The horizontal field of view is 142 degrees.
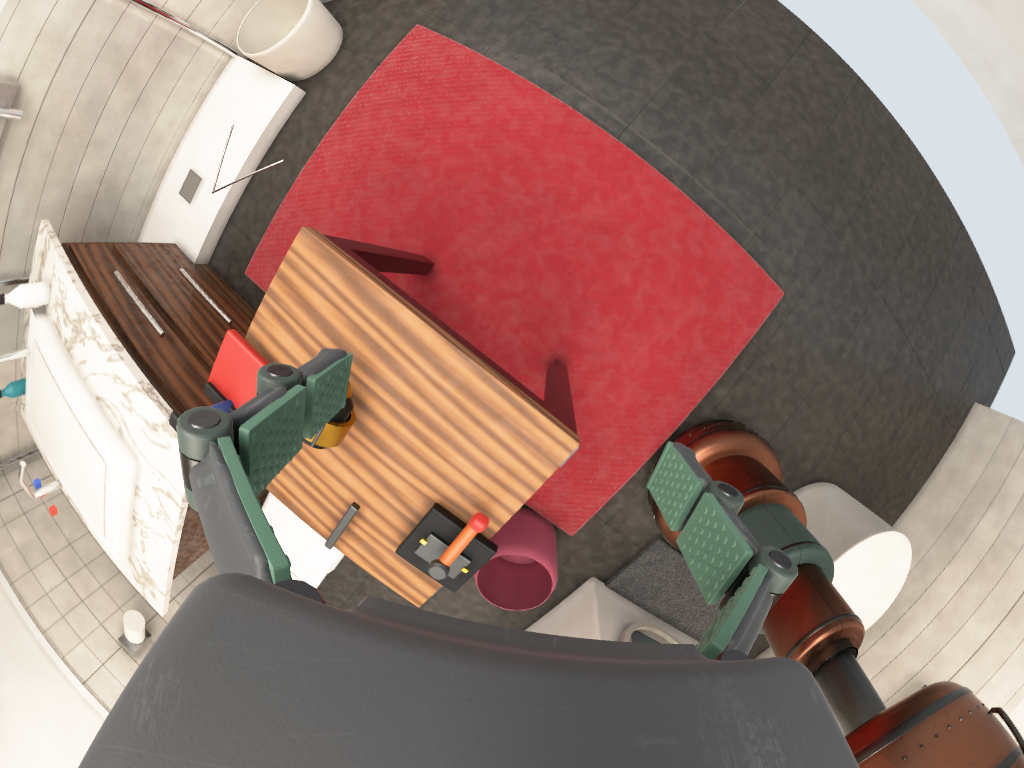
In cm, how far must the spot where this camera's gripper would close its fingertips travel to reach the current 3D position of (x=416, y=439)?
54.0

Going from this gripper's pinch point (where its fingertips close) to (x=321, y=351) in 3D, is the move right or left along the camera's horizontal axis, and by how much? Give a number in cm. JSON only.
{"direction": "left", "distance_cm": 7.3}

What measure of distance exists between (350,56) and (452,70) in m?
0.485

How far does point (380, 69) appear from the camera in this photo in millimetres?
1209

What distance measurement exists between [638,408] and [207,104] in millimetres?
2312

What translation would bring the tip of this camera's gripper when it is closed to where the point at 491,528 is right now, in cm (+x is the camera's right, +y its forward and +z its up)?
(-3.5, 53.6, -24.0)

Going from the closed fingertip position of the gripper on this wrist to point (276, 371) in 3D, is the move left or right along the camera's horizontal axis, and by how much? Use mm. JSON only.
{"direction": "left", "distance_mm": 76}

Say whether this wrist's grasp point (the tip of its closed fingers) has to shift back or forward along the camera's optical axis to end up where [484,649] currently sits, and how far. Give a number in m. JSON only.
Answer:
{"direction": "back", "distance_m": 0.128}

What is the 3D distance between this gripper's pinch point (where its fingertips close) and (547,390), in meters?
0.914

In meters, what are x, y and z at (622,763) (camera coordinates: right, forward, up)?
(0.011, 0.028, -0.039)

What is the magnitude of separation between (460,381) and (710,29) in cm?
168.5

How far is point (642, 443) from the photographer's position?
1.439 meters

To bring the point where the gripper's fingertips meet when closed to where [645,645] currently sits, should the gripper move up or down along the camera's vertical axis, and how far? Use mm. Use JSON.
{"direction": "down", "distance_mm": 23}

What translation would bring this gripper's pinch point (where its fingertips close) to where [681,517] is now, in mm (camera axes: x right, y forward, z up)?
(67, -24, -35)

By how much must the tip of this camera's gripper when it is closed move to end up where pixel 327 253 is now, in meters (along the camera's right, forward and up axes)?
(-0.308, 0.453, 0.236)

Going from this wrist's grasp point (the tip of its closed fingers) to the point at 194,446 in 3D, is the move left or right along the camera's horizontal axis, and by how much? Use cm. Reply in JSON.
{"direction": "left", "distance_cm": 7.6}

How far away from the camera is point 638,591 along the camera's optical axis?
5.223 ft

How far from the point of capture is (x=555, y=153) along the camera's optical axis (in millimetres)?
1242

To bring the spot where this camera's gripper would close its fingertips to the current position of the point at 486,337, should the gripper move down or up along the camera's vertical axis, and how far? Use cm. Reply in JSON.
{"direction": "up", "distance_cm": 17.7}

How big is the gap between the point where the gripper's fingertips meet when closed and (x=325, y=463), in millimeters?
659
